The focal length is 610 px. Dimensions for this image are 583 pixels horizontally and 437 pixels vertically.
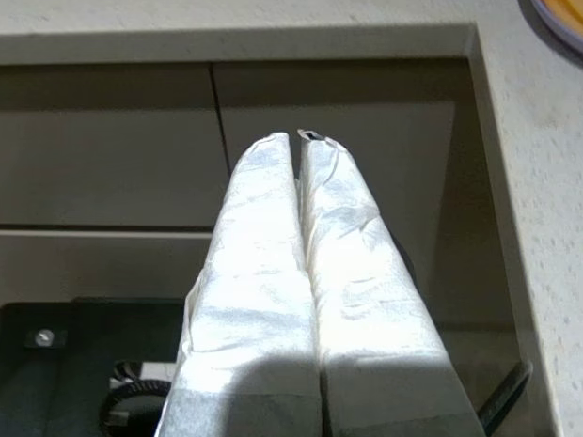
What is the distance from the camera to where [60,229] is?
0.823 m

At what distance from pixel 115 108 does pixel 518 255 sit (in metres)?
0.403

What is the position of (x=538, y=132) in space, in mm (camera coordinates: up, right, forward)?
(60, 168, 428)

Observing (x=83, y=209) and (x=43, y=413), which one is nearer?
(x=43, y=413)

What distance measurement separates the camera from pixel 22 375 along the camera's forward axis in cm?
39.7

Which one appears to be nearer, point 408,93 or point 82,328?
point 82,328

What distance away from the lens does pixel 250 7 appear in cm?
49.5

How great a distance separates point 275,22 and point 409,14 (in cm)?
10.7

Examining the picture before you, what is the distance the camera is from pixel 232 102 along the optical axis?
1.893 feet

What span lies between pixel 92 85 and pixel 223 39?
6.09 inches

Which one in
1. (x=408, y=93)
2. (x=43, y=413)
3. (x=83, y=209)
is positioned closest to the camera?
(x=43, y=413)

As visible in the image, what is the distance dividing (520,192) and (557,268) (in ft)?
0.181

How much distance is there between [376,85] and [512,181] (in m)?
0.181

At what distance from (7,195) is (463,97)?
566 millimetres

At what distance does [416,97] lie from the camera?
1.833 ft

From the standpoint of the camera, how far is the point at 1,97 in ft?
1.917

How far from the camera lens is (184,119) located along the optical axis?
60.5 cm

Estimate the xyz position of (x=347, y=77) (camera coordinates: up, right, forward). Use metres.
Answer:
(0.126, 0.048, 0.537)

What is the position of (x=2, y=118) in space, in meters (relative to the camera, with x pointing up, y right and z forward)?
(0.107, -0.313, 0.616)

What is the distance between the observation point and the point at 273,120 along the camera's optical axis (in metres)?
0.592

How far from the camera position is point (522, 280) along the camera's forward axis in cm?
37.7

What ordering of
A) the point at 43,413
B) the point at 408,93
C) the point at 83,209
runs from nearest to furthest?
the point at 43,413, the point at 408,93, the point at 83,209
